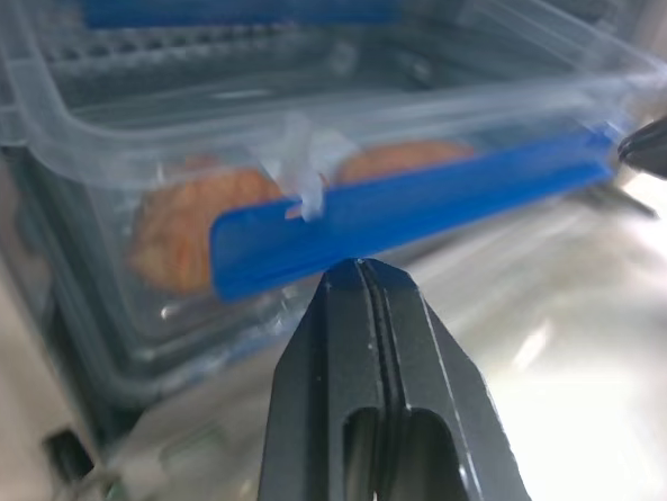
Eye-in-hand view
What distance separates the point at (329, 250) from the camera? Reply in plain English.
Seen from the camera, the point at (329, 250) lies at a depth of 0.110 m.

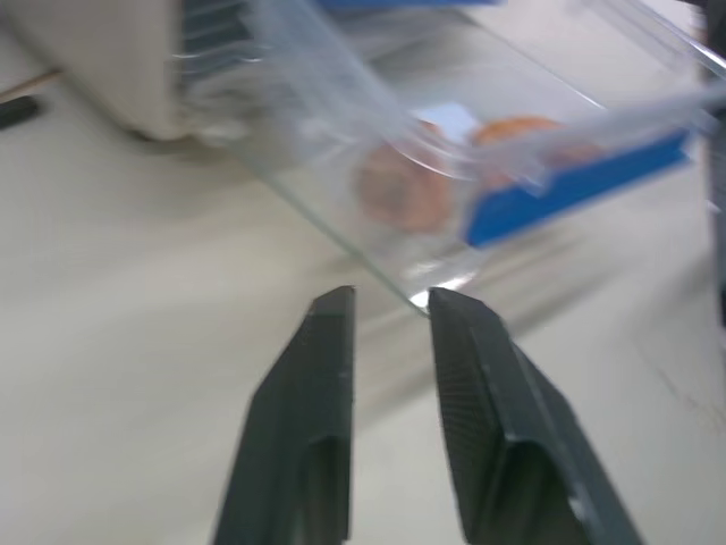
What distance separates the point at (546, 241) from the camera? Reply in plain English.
Seen from the camera, the point at (546, 241) lies at a depth of 0.242 m.

